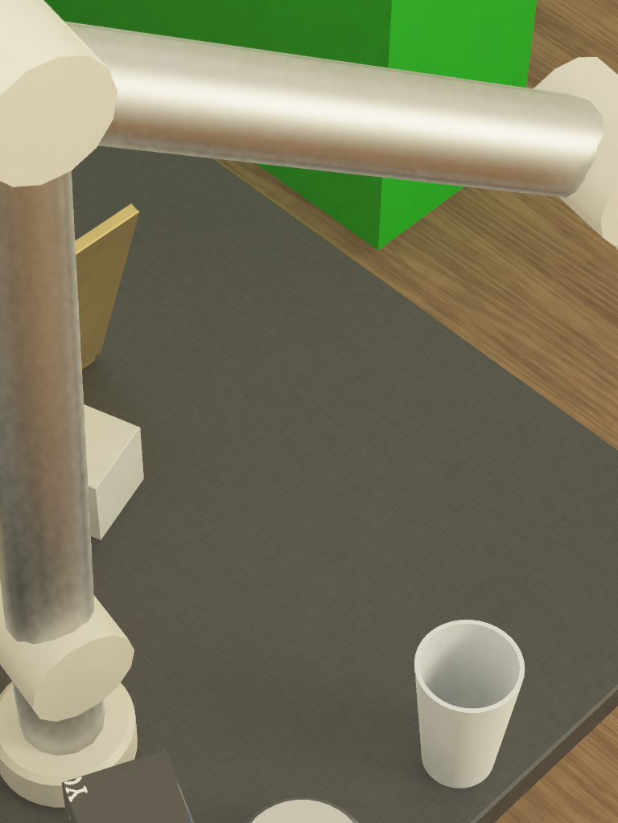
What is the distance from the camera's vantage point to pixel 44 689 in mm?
1277

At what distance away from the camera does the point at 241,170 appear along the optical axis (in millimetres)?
2643

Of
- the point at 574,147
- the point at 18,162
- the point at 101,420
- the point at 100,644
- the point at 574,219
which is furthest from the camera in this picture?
the point at 574,219

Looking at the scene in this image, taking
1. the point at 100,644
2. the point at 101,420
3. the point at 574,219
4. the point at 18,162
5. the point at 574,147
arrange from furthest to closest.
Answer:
the point at 574,219 → the point at 101,420 → the point at 100,644 → the point at 574,147 → the point at 18,162

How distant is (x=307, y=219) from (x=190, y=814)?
1.456 meters

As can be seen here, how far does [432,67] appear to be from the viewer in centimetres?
241.0

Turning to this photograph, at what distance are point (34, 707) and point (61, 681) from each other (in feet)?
0.073

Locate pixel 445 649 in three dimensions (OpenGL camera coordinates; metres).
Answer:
(0.084, -0.147, -1.365)

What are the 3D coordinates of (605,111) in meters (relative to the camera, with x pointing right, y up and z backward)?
(0.153, 0.155, -1.140)

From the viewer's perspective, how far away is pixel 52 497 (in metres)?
1.176

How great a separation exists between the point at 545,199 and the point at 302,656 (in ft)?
4.140

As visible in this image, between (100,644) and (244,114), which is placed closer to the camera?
(244,114)

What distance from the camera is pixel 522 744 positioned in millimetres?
1420

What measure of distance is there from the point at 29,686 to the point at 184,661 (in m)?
0.197

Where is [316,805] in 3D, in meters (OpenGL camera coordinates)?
(0.005, -0.241, -1.351)

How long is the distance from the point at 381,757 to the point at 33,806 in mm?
222

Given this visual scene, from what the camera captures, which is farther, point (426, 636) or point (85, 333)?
point (85, 333)

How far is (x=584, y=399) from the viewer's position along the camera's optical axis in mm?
2423

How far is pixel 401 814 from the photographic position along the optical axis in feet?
4.550

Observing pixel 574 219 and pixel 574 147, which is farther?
pixel 574 219

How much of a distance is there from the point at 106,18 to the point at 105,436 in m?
1.311

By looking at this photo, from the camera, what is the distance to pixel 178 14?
2.585 meters

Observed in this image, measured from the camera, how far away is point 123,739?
137.9cm
